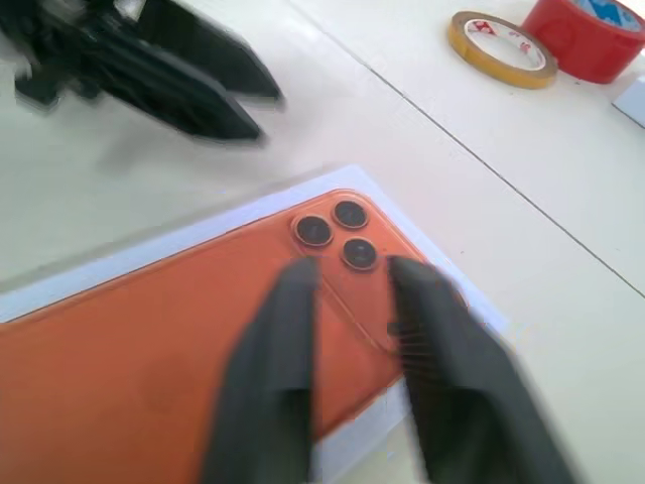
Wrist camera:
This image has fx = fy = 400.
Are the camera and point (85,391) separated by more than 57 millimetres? Yes
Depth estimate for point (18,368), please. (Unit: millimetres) Around 112 millimetres
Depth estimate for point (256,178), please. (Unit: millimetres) Around 199 millimetres
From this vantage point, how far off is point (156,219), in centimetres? Around 17.1 centimetres
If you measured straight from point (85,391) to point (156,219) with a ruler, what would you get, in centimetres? Around 8.0 centimetres
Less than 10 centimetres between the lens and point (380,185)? No
